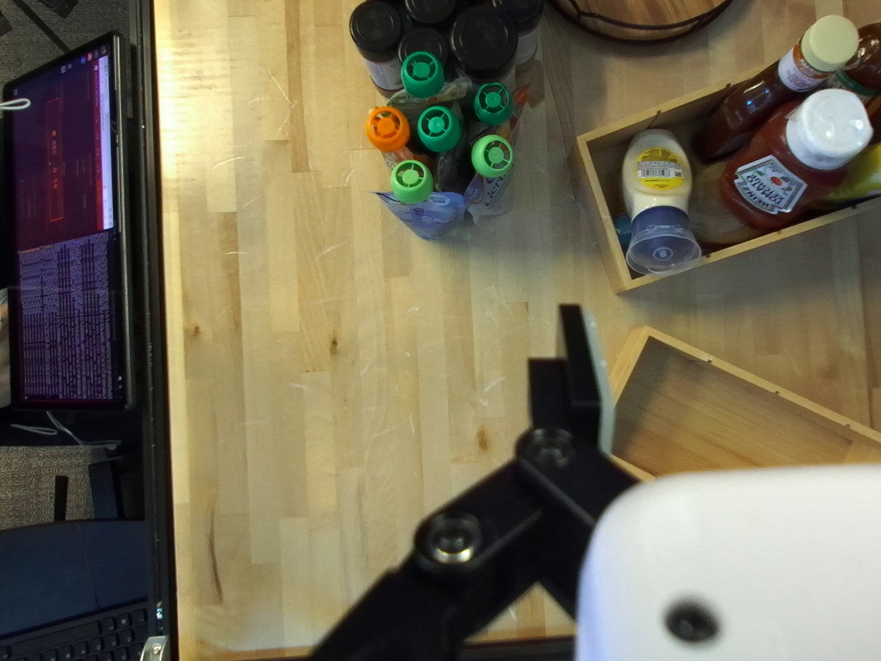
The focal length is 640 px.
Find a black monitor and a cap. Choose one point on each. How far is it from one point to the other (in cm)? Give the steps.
Black monitor: pixel (65, 134), depth ≈ 64.9 cm
Cap: pixel (423, 76), depth ≈ 48.1 cm
Gap in the image plane ≈ 38.5 cm
Depth gap = 64.9 - 48.1 = 16.8 cm
Distance = √(gap in the image plane² + depth gap²) = √(38.5² + 16.8²) = 42.0 cm
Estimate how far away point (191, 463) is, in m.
0.625
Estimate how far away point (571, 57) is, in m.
0.646
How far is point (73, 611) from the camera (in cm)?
81.1
